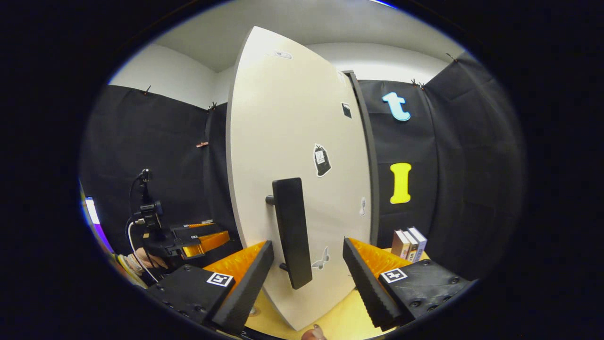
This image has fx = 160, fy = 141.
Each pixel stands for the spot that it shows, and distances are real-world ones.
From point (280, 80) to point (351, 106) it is 9.3 inches.
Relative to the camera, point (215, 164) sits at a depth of 39.8 inches.
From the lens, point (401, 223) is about 32.1 inches away.
